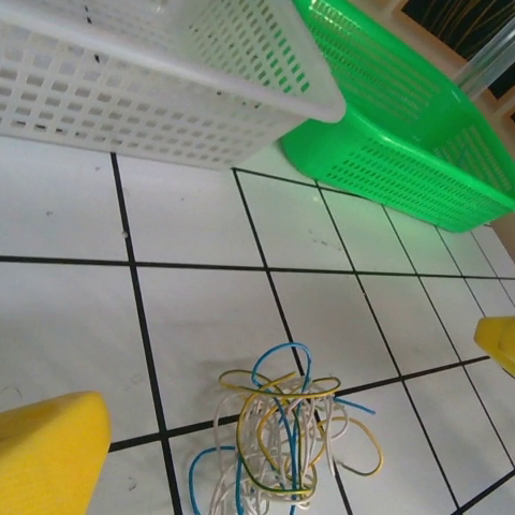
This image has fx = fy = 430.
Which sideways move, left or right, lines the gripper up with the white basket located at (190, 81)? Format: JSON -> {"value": "left"}
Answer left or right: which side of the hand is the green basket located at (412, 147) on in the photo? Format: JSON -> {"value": "right"}
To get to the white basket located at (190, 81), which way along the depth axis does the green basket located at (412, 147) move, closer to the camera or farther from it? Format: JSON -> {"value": "closer"}
